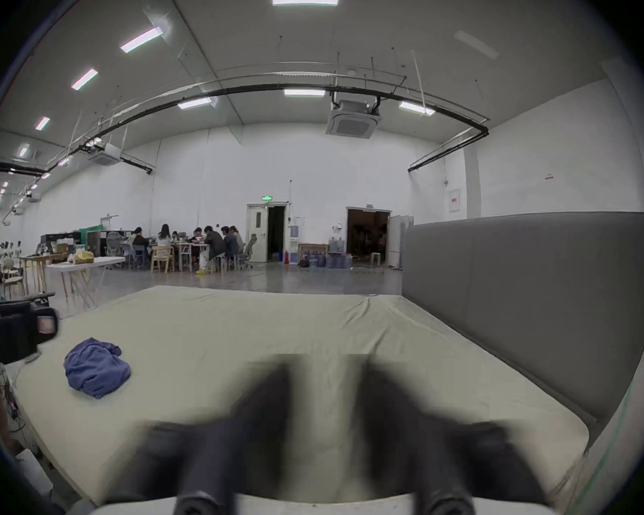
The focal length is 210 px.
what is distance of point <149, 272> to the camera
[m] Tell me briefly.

Approximately 4.45 metres.

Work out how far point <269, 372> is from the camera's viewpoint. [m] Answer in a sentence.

That's 0.54 metres.

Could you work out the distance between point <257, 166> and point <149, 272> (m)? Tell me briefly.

Best guess: 4.97 metres.

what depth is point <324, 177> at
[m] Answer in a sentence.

Point <324, 177> sits about 7.10 metres away.

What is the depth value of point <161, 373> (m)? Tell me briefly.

0.43 metres, roughly.

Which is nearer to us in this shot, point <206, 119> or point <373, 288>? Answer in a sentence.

Point <373, 288> is closer.

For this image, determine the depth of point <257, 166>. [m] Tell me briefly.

Maybe 6.86 metres.

